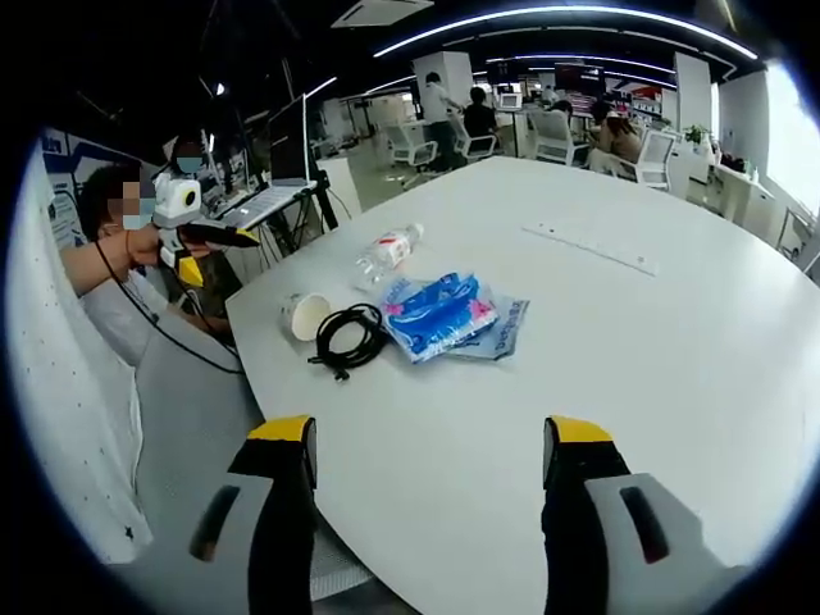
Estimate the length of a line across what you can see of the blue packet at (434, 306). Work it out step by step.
Actual span ≈ 13.2 cm
Endpoints: (390, 332), (478, 282)
Apparent span = √((478 − 390)² + (332 − 282)²) = 101 px
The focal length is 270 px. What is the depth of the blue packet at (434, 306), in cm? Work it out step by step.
Distance from the camera = focal length × actual span ÷ apparent span = 270 × 13.2 ÷ 101 = 35.3 cm
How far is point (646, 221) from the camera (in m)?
0.486
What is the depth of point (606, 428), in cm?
20.7
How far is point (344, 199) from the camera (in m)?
2.030
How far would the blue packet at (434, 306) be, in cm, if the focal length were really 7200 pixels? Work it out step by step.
Distance from the camera = focal length × actual span ÷ apparent span = 7200 × 13.2 ÷ 101 = 941.0 cm
